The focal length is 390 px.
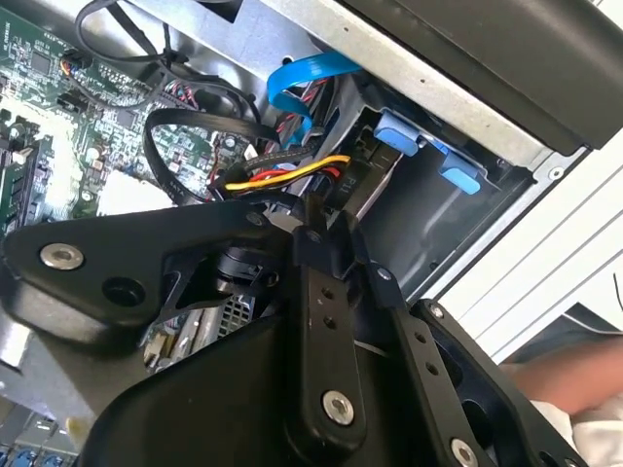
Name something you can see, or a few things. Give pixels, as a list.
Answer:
- yellow-and-red cable plug [292, 174]

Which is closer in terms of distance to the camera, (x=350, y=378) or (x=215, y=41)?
(x=350, y=378)

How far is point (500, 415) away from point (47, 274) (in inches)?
3.80

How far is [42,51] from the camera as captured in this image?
250mm

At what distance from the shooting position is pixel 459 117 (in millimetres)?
126

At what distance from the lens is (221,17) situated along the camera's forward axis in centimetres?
16.9

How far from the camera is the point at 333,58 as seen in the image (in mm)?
128

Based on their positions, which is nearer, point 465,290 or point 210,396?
point 210,396

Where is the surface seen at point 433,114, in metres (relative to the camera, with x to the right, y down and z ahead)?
(0.041, -0.040, 0.129)

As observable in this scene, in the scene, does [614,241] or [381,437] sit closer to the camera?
[381,437]

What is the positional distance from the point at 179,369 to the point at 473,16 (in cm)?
12.0

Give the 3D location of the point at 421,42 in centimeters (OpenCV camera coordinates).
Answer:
(3.3, -5.7, 11.4)

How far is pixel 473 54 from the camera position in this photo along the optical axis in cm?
11.6

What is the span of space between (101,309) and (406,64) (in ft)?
0.347

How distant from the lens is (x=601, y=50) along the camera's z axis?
119 mm

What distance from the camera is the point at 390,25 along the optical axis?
11.1cm

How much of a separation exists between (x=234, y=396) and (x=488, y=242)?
0.421 ft

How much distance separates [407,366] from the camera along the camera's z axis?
0.080 metres
